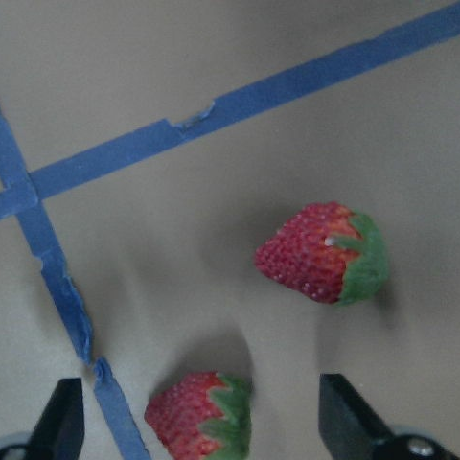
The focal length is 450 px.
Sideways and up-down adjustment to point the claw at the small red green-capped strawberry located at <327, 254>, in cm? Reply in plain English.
Move the gripper 3.4 cm to the right and 5.4 cm up.
